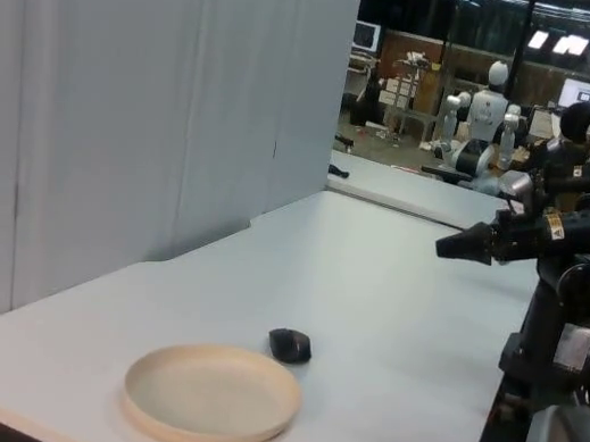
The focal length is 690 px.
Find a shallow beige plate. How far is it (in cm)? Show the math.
Location: (210, 397)
Edge pixels: (122, 398), (301, 398)
Size in the image = 301 − 122 = 179 px
Real size ≈ 20.6 cm
Depth = focal length × real size / size in the image = 690 × 20.6 / 179 = 79.4 cm
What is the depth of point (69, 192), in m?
0.975
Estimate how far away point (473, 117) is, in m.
3.983
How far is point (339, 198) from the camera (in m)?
1.859
